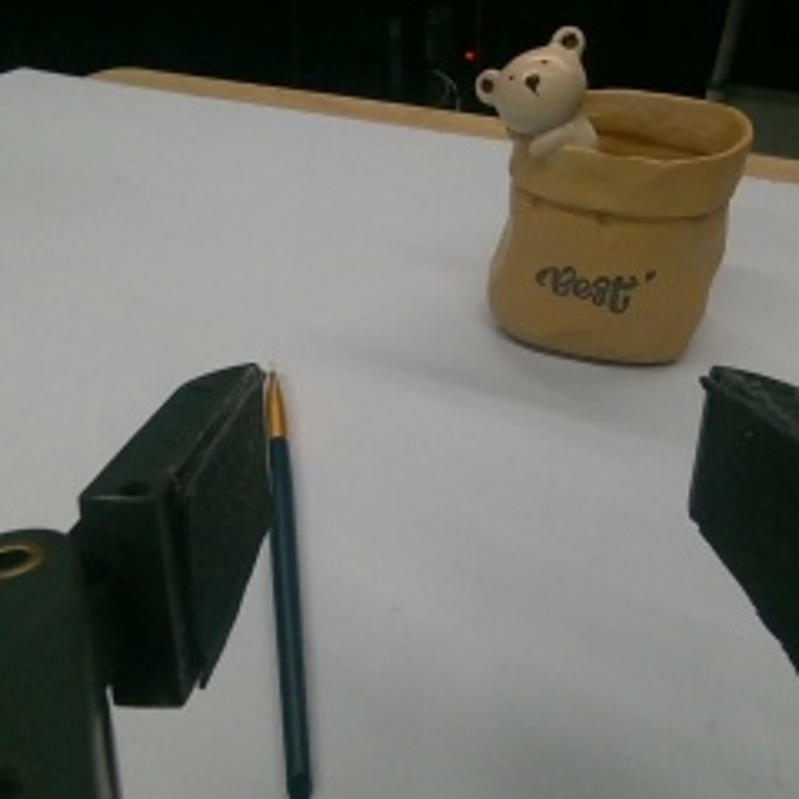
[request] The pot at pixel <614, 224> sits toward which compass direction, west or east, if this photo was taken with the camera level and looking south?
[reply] West.
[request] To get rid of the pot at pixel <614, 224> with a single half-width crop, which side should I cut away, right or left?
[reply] Right.
